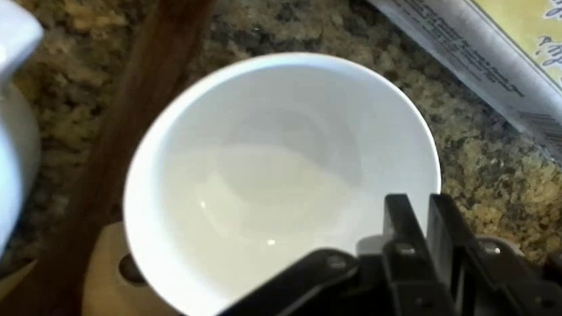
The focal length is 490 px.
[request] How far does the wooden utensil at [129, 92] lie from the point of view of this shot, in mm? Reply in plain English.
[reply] Along the camera's viewing axis, the wooden utensil at [129, 92] is 219 mm out.
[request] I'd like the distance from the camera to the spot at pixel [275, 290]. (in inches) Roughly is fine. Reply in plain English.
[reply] Measured from the camera, the spot at pixel [275, 290] is 4 in away.
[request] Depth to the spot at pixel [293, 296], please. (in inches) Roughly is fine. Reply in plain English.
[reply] The spot at pixel [293, 296] appears at a camera distance of 4 in.
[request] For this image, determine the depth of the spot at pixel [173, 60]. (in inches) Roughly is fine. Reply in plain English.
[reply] The spot at pixel [173, 60] lies at roughly 8 in from the camera.
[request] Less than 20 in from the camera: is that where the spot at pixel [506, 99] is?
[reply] yep
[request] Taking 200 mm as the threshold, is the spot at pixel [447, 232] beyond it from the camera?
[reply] nope
